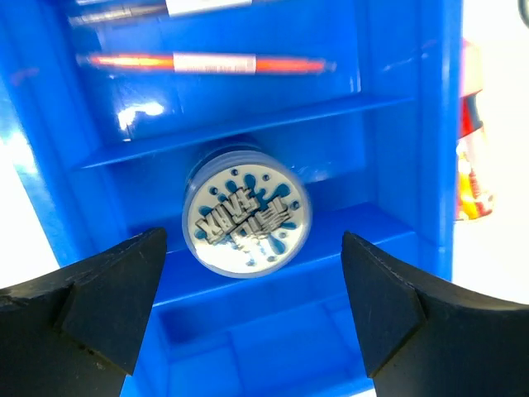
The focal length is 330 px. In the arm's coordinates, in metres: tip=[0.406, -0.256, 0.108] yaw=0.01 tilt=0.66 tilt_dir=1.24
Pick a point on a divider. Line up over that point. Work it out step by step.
Divider: pixel (248, 124)
Going straight down, the gripper lands at: (245, 227)
Gap right in the image ≈ 0.010 m
Gap up in the image ≈ 0.049 m
Image right, in the arm's axes = (cos(yaw), sin(yaw)) = (cos(0.01), sin(0.01)) = (1.000, 0.010)
Image up, in the arm's axes = (-sin(yaw), cos(yaw)) = (-0.010, 1.000)
Move = gap right · image right + gap up · image up = 0.010 · (1.000, 0.010) + 0.049 · (-0.010, 1.000) = (0.010, 0.049) m
New position = tip + move = (0.406, -0.256) + (0.010, 0.049) = (0.416, -0.207) m
Length of the move = √(0.010² + 0.049²) = 0.050 m
Lined up to begin with (within 0.02 m)? 0.050 ≥ 0.02, so no
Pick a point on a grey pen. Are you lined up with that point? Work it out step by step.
Grey pen: pixel (124, 12)
Going straight down, the gripper lands at: (245, 227)
Gap right in the image ≈ -0.056 m
Gap up in the image ≈ 0.111 m
Image right, in the arm's axes = (cos(yaw), sin(yaw)) = (cos(0.01), sin(0.01)) = (1.000, 0.010)
Image up, in the arm's axes = (-sin(yaw), cos(yaw)) = (-0.010, 1.000)
Move = gap right · image right + gap up · image up = -0.056 · (1.000, 0.010) + 0.111 · (-0.010, 1.000) = (-0.057, 0.110) m
New position = tip + move = (0.406, -0.256) + (-0.057, 0.110) = (0.349, -0.146) m
Length of the move = √((-0.057)² + 0.110²) = 0.124 m
Lined up (within 0.02 m)? 0.124 ≥ 0.02, so no
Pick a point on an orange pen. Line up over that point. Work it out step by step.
Orange pen: pixel (207, 63)
Going straight down, the gripper lands at: (245, 227)
Gap right in the image ≈ -0.011 m
Gap up in the image ≈ 0.084 m
Image right, in the arm's axes = (cos(yaw), sin(yaw)) = (cos(0.01), sin(0.01)) = (1.000, 0.010)
Image up, in the arm's axes = (-sin(yaw), cos(yaw)) = (-0.010, 1.000)
Move = gap right · image right + gap up · image up = -0.011 · (1.000, 0.010) + 0.084 · (-0.010, 1.000) = (-0.012, 0.084) m
New position = tip + move = (0.406, -0.256) + (-0.012, 0.084) = (0.394, -0.172) m
Length of the move = √((-0.012)² + 0.084²) = 0.085 m
Lined up to begin with (within 0.02 m)? 0.085 ≥ 0.02, so no
